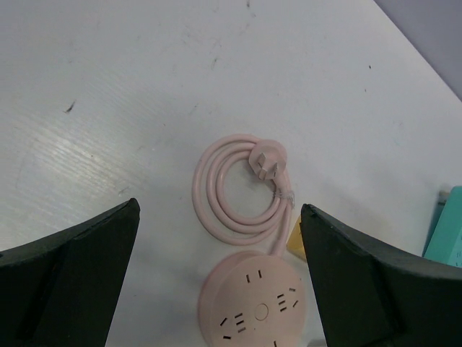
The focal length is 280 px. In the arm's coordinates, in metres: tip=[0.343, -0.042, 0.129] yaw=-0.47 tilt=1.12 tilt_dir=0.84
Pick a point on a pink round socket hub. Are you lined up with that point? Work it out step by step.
Pink round socket hub: at (253, 303)
Spot straight below the gripper: (162, 214)
Offset right in the image ≈ 0.077 m
Offset up in the image ≈ -0.076 m
Image right, in the arm's axes = (cos(yaw), sin(yaw)) = (cos(-0.47), sin(-0.47)) = (0.892, -0.453)
Image up, in the arm's axes = (-sin(yaw), cos(yaw)) = (0.453, 0.892)
Move = offset right × image right + offset up × image up = 0.077 × (0.892, -0.453) + (-0.076) × (0.453, 0.892) = (0.034, -0.103) m
Target = tip + move = (0.343, -0.042) + (0.034, -0.103) = (0.377, -0.145) m
Distance to move = √(0.034² + (-0.103)²) = 0.108 m
Lined up (within 0.02 m)? 0.108 ≥ 0.02, so no
